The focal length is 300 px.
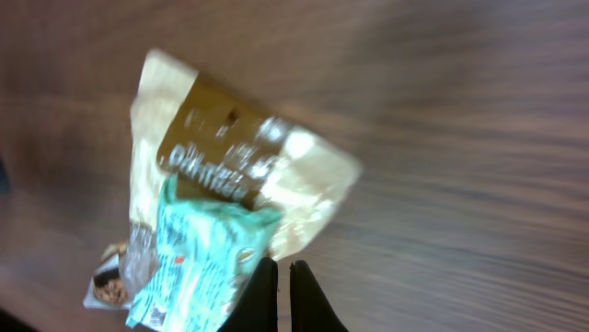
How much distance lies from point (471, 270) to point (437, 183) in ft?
0.173

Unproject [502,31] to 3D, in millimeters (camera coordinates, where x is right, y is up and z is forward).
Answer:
(85, 53, 119)

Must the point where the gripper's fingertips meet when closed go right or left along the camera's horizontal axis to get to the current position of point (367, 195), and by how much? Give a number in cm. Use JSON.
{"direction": "right", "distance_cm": 4.3}

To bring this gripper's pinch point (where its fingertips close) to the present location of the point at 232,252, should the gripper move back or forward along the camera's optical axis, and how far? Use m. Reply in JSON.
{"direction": "forward", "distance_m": 0.079}

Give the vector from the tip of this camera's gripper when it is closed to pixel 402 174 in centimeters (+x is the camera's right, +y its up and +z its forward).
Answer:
(5.8, 3.0, 6.2)

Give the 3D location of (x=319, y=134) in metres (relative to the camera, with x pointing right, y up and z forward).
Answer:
(0.016, 0.017, 0.168)

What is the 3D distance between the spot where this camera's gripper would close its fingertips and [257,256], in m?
0.090

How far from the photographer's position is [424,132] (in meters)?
0.145

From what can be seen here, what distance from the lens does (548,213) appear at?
0.134m

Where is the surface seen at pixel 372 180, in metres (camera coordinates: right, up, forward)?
(0.044, -0.009, 0.164)

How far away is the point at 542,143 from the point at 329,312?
0.124 m

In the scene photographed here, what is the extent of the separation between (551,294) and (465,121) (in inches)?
3.83

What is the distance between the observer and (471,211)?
148 mm

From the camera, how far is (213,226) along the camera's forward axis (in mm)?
171

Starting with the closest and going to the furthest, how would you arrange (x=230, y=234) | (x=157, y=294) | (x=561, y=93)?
(x=561, y=93) → (x=230, y=234) → (x=157, y=294)

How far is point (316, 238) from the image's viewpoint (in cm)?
19.5

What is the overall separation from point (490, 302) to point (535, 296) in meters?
0.020

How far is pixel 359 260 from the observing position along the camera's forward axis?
0.186 meters

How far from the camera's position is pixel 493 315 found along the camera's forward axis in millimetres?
162

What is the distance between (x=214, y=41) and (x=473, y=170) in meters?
0.156

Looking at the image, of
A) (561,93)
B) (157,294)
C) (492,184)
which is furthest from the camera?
(157,294)

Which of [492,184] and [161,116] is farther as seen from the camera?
[161,116]

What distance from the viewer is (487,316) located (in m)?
0.164

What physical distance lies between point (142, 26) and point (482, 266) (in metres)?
0.249

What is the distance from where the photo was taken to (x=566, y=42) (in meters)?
0.112

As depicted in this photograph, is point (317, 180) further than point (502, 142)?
Yes
